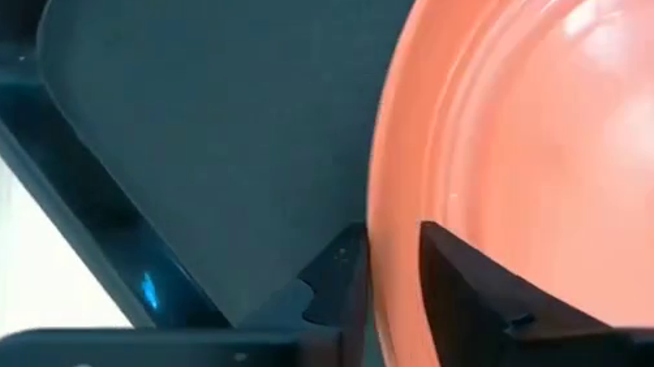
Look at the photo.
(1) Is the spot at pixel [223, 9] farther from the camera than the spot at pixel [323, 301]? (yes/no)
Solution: Yes
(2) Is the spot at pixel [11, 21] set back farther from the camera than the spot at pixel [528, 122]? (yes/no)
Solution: Yes
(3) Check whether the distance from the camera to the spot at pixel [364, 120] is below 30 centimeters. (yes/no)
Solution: Yes
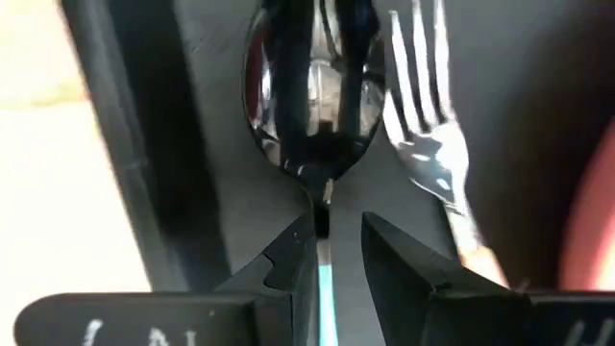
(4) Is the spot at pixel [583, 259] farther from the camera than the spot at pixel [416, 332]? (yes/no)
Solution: Yes
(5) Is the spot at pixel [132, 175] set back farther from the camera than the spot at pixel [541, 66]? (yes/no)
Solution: No
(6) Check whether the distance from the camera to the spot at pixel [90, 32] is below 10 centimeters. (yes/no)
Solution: Yes
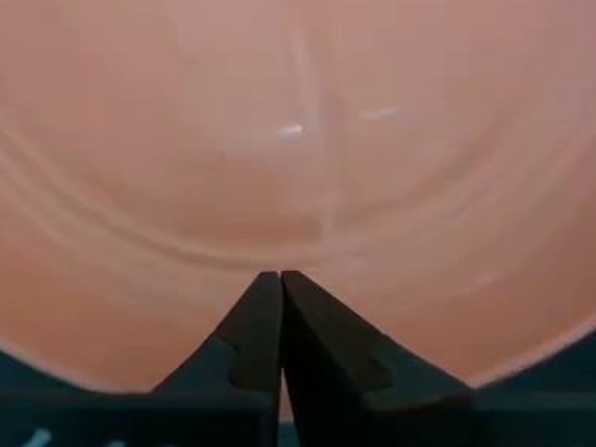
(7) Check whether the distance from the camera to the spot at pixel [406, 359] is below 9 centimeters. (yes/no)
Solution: Yes
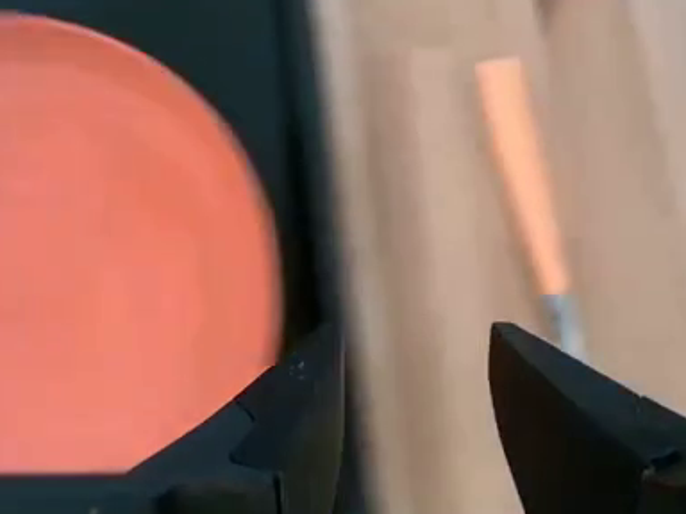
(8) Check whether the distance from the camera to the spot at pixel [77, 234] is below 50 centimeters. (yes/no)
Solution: Yes
